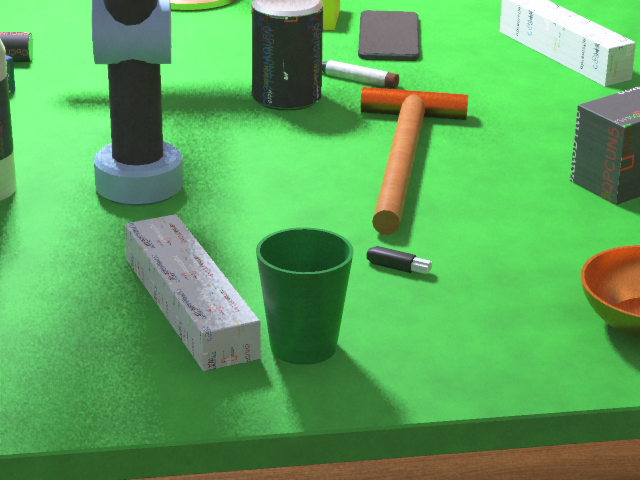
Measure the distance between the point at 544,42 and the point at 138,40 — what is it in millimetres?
587

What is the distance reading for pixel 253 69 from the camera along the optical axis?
1652 millimetres

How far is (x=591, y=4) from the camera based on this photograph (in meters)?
1.956

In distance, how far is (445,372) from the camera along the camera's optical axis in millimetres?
1214

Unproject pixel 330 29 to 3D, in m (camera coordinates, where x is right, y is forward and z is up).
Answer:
(0.012, 1.860, 0.249)

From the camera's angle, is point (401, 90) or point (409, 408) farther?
point (401, 90)

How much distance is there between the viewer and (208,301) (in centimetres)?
123.3

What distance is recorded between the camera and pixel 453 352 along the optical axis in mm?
1239

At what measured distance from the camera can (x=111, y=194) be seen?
4.758 feet

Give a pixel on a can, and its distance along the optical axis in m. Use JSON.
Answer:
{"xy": [287, 53], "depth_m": 1.617}

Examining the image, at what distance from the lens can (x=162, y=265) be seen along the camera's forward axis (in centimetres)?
128.2

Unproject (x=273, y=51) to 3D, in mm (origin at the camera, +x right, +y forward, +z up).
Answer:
(-48, 1618, 194)

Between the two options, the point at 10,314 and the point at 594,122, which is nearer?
the point at 10,314

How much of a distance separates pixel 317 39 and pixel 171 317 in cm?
46.9

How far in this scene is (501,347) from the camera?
49.10 inches

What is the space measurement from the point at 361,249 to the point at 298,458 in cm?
28.6

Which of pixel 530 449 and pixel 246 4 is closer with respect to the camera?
pixel 246 4

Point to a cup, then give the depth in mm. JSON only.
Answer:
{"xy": [304, 295], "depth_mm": 1181}

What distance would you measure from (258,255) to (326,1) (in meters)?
0.715
